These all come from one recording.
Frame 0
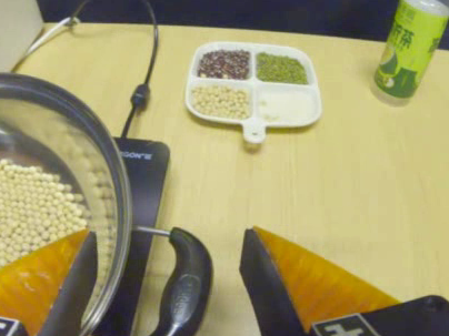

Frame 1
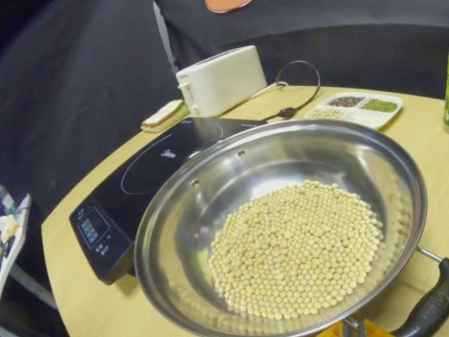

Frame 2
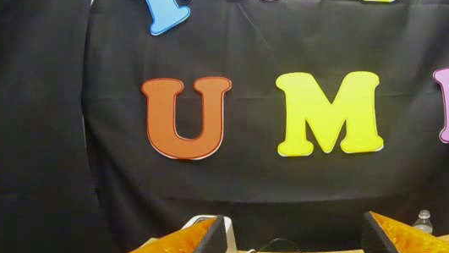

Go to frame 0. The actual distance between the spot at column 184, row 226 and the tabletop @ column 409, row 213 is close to 22.3 cm.
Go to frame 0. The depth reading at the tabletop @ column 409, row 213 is 32.8 cm.
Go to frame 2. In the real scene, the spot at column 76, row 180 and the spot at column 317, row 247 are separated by 87.3 cm, point to point.
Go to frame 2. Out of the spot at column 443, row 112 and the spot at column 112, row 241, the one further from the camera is the spot at column 112, row 241.
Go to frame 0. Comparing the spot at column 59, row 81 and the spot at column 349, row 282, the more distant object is the spot at column 59, row 81.
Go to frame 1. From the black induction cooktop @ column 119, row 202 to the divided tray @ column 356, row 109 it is 43.4 cm.
